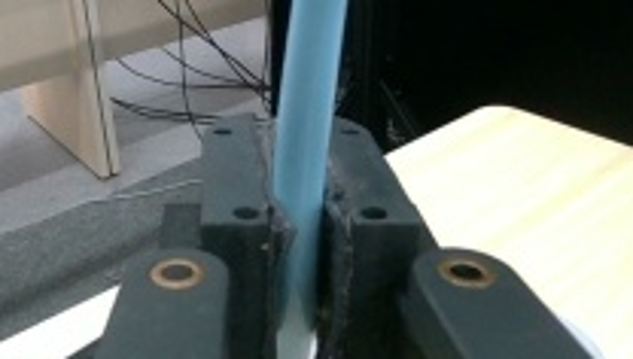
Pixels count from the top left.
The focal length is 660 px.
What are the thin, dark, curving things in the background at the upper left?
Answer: They look like loose cables or wires.
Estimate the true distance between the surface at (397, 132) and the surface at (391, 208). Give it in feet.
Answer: ~5.0 ft
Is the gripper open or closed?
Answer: It is closed around a blue rod-like object.
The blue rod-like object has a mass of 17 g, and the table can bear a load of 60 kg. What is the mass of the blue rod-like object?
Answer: Its mass is 17 g.
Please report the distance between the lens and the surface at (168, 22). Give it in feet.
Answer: Looks like 5.7 ft.
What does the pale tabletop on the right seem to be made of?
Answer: It seems to be made of wood or a wood-look laminate.
